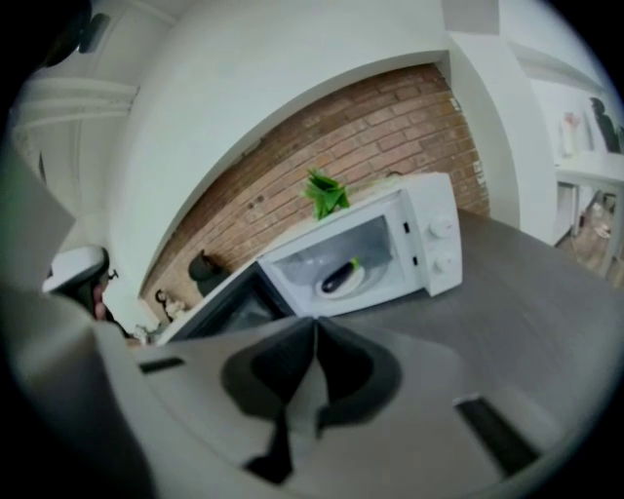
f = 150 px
Question: What's the spatial distance between the spot at <252, 179> and the microwave located at <438, 244>? [centimetres] Number only. Write 'missing' for anything that's not in the picture.
Answer: 75

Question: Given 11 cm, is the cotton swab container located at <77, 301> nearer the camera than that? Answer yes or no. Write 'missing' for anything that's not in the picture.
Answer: missing

Question: Locate the white plate and estimate the distance from the camera (centimetres). Write 'missing' for anything that's not in the picture.
Answer: <348, 286>, 39 cm

